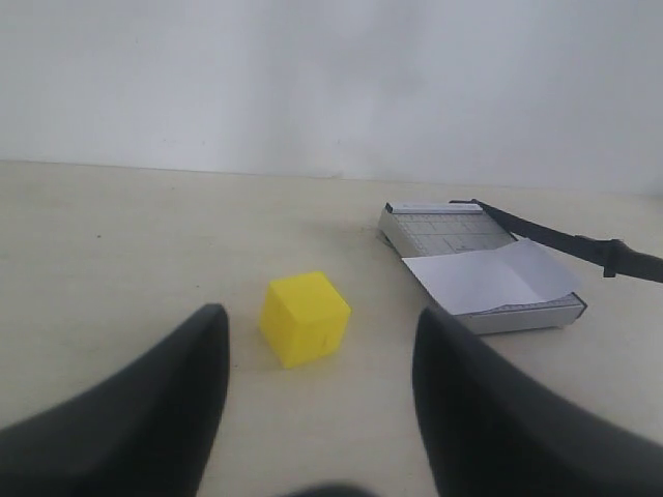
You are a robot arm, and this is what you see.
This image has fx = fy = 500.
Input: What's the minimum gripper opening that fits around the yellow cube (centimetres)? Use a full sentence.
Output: To grasp the yellow cube, the gripper must open about 8.8cm.
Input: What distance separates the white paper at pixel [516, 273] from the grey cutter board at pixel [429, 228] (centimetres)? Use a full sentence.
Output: The 3D distance between the white paper at pixel [516, 273] and the grey cutter board at pixel [429, 228] comes to 12.6cm.
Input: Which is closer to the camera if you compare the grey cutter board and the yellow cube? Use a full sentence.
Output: For the grey cutter board versus the yellow cube, closer to the camera is the yellow cube.
